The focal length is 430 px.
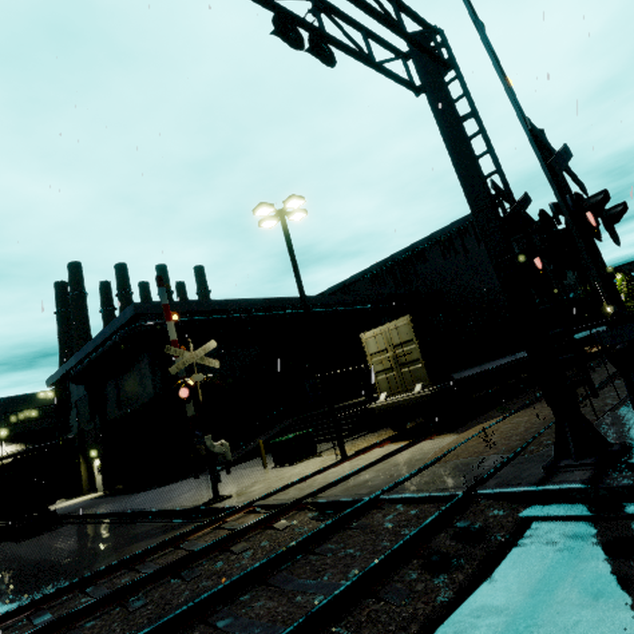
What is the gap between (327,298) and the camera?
3798 centimetres

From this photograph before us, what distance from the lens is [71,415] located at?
40.3 metres

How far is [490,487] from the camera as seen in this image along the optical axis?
7214 millimetres

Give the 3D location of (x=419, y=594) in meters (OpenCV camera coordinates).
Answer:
(1.14, 3.01, 5.00)

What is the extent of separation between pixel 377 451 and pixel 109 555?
26.8ft

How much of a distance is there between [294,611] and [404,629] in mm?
1532

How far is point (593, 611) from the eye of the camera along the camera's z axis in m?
3.92

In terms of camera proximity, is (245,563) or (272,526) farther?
(272,526)

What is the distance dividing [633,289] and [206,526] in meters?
75.3

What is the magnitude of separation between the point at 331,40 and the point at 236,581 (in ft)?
27.9

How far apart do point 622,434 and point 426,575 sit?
5.31m

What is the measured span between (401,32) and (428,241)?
39644 millimetres

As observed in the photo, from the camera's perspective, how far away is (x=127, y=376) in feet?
102

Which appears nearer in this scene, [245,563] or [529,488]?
[529,488]

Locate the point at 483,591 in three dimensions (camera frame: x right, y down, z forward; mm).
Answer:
(1784, 2878, 4794)

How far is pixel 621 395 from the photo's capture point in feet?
39.5

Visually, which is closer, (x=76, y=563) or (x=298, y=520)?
(x=298, y=520)

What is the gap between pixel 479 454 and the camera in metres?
9.89

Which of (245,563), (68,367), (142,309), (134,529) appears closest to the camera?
(245,563)

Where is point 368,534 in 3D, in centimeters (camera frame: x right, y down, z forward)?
(86, 347, 731)

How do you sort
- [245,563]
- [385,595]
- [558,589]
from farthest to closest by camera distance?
[245,563]
[385,595]
[558,589]

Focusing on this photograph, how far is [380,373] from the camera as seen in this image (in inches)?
661

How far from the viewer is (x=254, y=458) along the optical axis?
85.5ft
